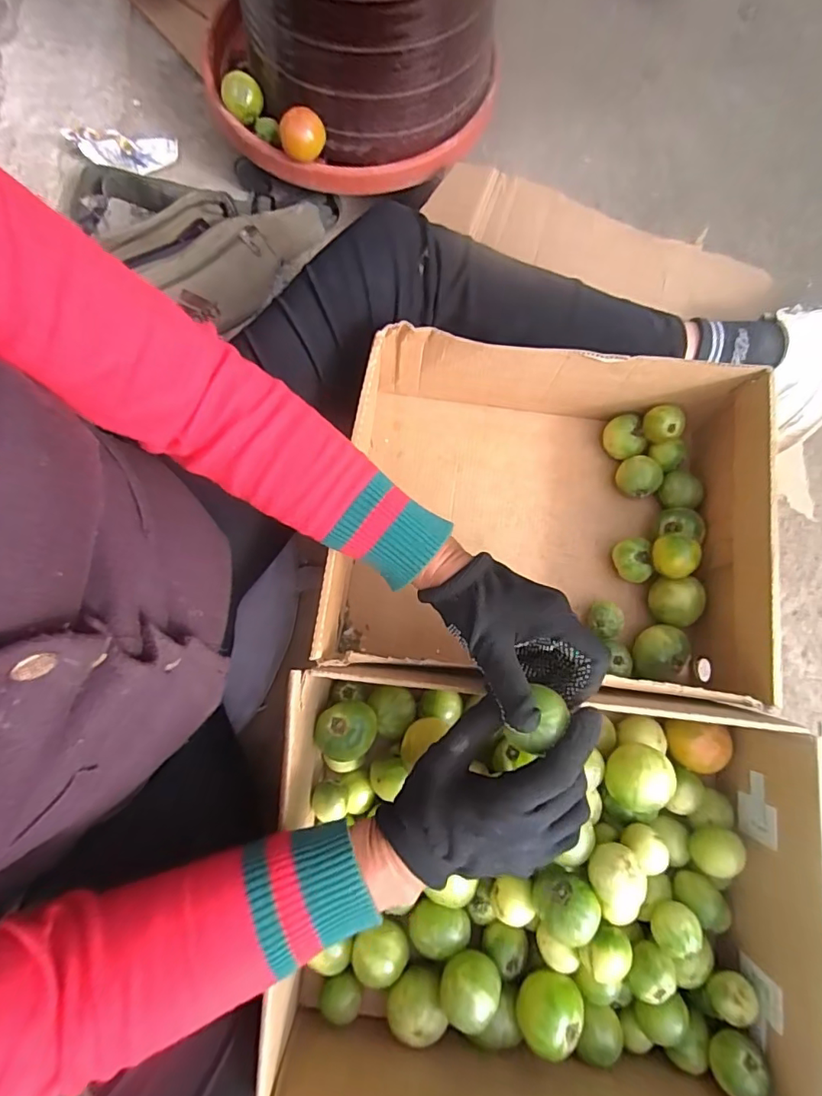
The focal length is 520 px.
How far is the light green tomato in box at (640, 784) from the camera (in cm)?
39.2
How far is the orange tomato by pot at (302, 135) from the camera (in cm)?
56.4
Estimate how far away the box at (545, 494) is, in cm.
45.3
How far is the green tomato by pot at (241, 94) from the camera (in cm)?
58.6
